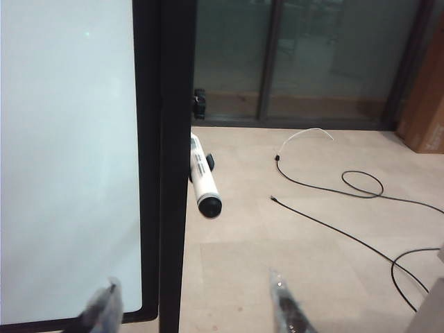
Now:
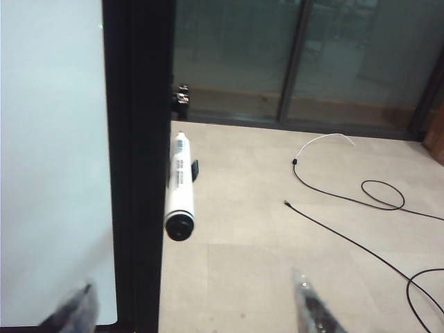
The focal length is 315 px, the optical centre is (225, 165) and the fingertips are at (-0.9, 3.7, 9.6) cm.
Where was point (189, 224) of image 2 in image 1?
[219, 205]
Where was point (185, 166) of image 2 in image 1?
[202, 159]
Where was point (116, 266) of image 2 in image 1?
[141, 256]
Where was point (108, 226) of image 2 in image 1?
[136, 219]
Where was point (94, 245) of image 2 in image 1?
[123, 238]
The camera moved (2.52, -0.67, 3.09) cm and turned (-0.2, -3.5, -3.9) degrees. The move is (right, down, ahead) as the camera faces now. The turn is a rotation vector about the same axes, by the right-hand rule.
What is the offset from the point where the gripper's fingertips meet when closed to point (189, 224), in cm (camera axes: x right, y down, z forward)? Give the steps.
Same point in image 1: (219, 205)
Lens distortion: small
Corrected for the turn = (219, 205) rotated by (0.2, 3.5, 3.9) degrees = (236, 204)
Parallax in x = 236 − 189 = 47 px
Pixels from centre = 236 − 225 = 11 px
Depth = (focal length × move right − pixels from centre × move ahead) ÷ parallax = (315 × 2.52 − 11 × 3.09) ÷ 47 = (793.8 − 33.99) ÷ 47 = 759.81 ÷ 47 = 16.2 cm
Right of the camera = (x − centre x) × depth ÷ focal length = (189 − 225) × 16.2 ÷ 315 = -1.9 cm
Down from the camera = (y − centre y) × depth ÷ focal length = (224 − 165) × 16.2 ÷ 315 = 3.0 cm
Offset = (right, down, depth) − fingertips = (-1.9, 3.0, 16.2) − (-0.9, 3.7, 9.6) = (-1.0, -0.7, 6.6) cm
Between the fingers? no
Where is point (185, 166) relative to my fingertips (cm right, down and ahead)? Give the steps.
Same point in image 1: (202, 159)
Lens distortion: small
Corrected for the turn = (202, 159) rotated by (0.2, 3.5, 3.9) degrees = (222, 157)
Parallax in x = 222 − 185 = 37 px
Pixels from centre = 222 − 225 = -3 px
Depth = (focal length × move right − pixels from centre × move ahead) ÷ parallax = (315 × 2.52 − (-3) × 3.09) ÷ 37 = (793.8 − (-9.27)) ÷ 37 = 803.07 ÷ 37 = 21.7 cm
Right of the camera = (x − centre x) × depth ÷ focal length = (185 − 225) × 21.7 ÷ 315 = -2.8 cm
Down from the camera = (y − centre y) × depth ÷ focal length = (166 − 165) × 21.7 ÷ 315 = 0.1 cm
Offset = (right, down, depth) − fingertips = (-2.8, 0.1, 21.7) − (-0.9, 3.7, 9.6) = (-1.9, -3.6, 12.1) cm
Between the fingers? no
